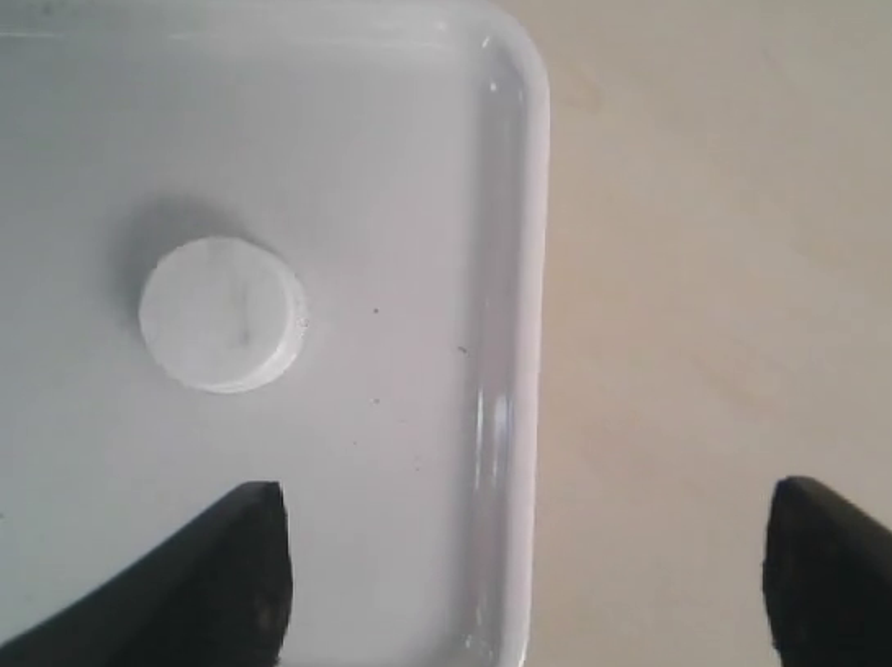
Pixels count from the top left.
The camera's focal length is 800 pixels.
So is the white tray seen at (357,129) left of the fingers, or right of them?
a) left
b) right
a)

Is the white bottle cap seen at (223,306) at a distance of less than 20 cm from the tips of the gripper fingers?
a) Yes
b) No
a)

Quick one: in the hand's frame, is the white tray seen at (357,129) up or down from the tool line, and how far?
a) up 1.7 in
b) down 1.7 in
a)

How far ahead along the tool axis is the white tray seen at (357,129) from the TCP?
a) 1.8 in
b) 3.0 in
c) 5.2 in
c)

